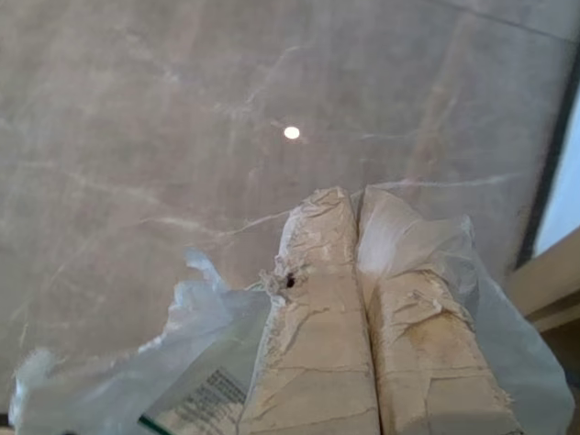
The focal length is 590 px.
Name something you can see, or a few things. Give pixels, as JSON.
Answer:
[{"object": "trash bag", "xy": [144, 423]}]

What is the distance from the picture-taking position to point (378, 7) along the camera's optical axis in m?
0.888

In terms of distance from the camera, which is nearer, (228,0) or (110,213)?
(110,213)

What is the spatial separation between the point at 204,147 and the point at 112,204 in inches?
5.68

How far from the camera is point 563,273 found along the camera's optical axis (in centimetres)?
54.5

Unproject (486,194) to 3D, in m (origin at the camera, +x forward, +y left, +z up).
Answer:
(0.789, -0.263, 0.031)

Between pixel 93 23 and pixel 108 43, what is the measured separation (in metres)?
0.045

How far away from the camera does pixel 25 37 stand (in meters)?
0.883

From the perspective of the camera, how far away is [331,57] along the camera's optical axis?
86.1 cm

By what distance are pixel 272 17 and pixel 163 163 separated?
275mm

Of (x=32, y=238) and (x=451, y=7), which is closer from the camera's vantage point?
(x=32, y=238)

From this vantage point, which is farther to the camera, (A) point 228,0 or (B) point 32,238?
(A) point 228,0

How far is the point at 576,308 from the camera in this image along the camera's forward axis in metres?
0.518

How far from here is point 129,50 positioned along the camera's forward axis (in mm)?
870

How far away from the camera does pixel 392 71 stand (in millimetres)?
852

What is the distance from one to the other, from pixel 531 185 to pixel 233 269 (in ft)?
1.364

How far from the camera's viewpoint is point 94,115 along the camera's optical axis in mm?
837

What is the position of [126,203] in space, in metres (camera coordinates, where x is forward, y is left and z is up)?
(0.791, 0.219, 0.018)
